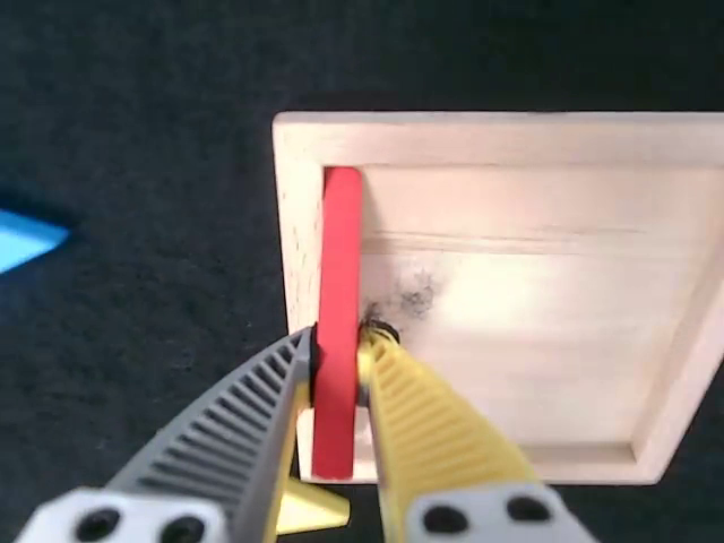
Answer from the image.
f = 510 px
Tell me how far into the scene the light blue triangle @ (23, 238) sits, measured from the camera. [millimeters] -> 137 millimeters
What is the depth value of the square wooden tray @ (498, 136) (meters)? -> 0.121 meters
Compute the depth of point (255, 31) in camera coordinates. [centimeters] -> 11.4 centimeters
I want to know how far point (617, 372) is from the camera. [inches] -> 6.2 inches
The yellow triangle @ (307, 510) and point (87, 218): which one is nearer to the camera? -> Point (87, 218)
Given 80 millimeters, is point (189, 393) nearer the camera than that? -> Nope
